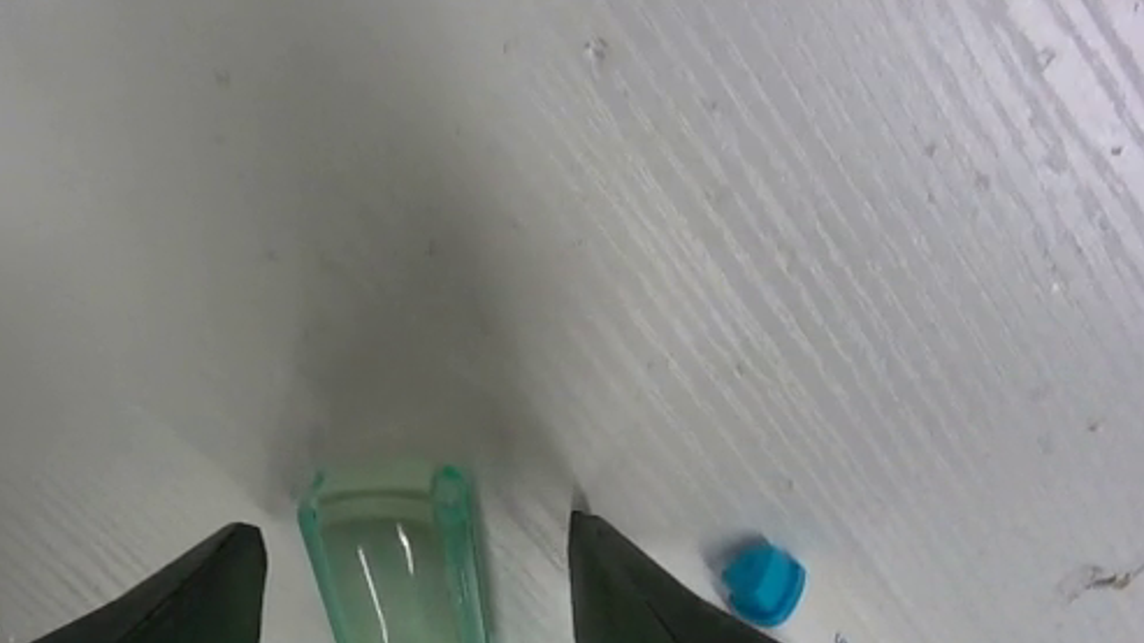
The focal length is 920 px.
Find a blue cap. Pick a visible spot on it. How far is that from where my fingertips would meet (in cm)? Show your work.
Where the fingertips would meet: pixel (415, 541), depth ~ 14.9 cm
Blue cap: pixel (764, 576), depth ~ 14.2 cm
Ahead = object depth - fingertip depth = 14.2 - 14.9 = -0.7 cm
Right of the fingertips ~ 5.4 cm
Down from the fingertips ~ 0.5 cm
Total distance = sqrt(ahead**2 + right**2 + down**2) = sqrt((-0.7)**2 + 5.4**2 + 0.5**2) = 5.5 cm
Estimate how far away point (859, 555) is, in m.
0.142
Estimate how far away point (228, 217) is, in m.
0.134
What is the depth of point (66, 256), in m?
0.141
